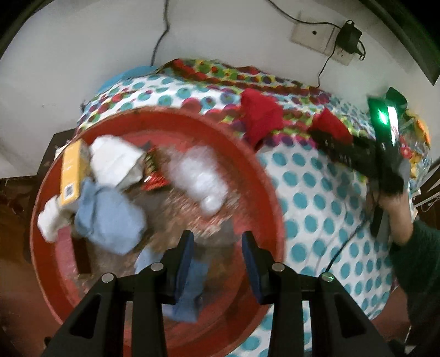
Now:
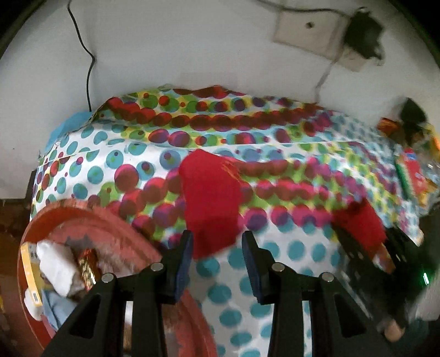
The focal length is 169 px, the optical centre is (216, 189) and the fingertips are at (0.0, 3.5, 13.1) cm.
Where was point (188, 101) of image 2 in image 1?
[231, 73]
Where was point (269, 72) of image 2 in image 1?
[287, 62]
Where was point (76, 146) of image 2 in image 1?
[143, 85]
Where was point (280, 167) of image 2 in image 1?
[298, 114]
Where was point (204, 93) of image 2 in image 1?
[242, 70]
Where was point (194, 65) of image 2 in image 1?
[238, 48]
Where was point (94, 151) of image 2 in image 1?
[163, 88]
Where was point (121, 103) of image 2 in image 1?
[182, 64]
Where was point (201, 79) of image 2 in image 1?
[240, 61]
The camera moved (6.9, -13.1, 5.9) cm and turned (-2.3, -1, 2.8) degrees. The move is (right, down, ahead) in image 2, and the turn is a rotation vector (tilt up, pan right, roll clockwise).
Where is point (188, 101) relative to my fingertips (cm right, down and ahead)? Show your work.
Same point in image 1: (231, 73)
Lens distortion: too large to triangulate
Estimated depth ≈ 23.4 cm
Right of the camera ≈ -4.5 cm
Down from the camera ≈ -13.7 cm
Offset = (right, down, depth) - fingertips = (-4.5, -13.7, 23.4) - (0.0, 3.5, 13.1) = (-4.5, -17.2, 10.3) cm
Between the fingers? no
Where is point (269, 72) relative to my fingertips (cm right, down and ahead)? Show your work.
Same point in image 1: (287, 62)
Lens distortion: too large to triangulate
Estimated depth ≈ 20.3 cm
Right of the camera ≈ 8.1 cm
Down from the camera ≈ -17.9 cm
Offset = (right, down, depth) - fingertips = (8.1, -17.9, 20.3) - (0.0, 3.5, 13.1) = (8.1, -21.4, 7.2) cm
Between the fingers? no
